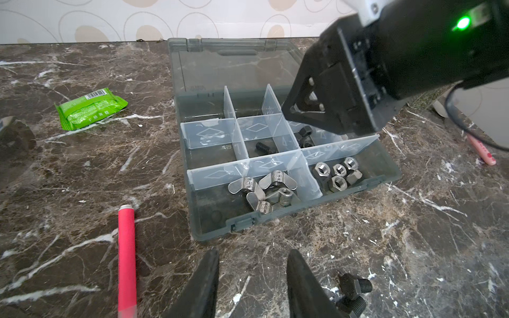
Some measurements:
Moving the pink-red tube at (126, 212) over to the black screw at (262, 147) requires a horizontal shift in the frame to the right.
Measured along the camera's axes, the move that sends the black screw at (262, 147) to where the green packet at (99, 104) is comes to 9.6 inches to the left, 2.3 inches up and 1.0 inches back.
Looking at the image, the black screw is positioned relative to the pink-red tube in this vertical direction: up.
